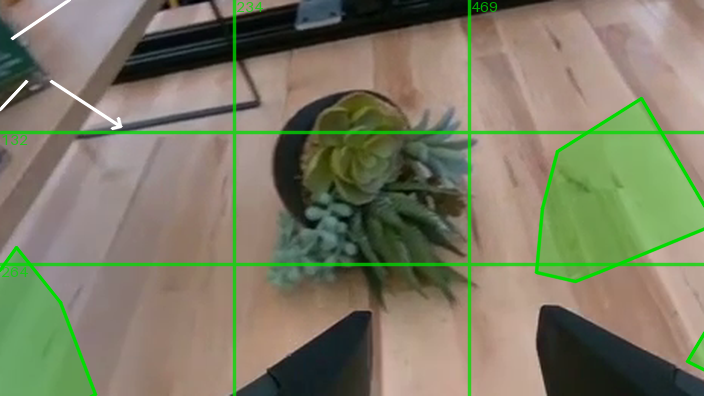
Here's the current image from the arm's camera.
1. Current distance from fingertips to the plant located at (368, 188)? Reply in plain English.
About 20.1 cm from the plant located at (368, 188).
